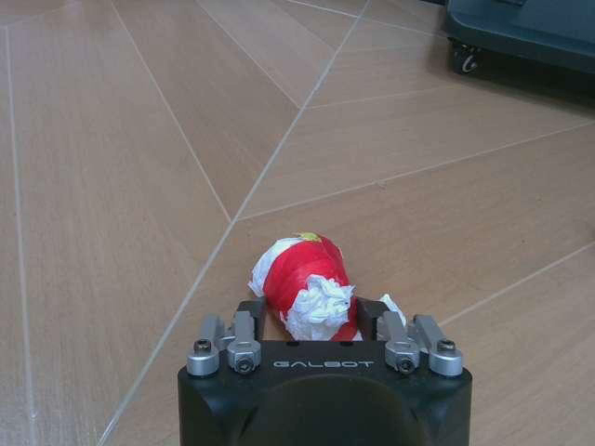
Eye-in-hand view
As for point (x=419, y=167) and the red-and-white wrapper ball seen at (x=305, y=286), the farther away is point (x=419, y=167).
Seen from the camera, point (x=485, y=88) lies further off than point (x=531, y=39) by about 0.077m.
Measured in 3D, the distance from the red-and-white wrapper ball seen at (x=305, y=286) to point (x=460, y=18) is 0.473m.
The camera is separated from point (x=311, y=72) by 0.504m.
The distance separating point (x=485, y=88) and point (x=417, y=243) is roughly 0.372m.
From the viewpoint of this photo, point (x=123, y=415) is 0.191m away.
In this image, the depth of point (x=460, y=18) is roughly 0.482m.
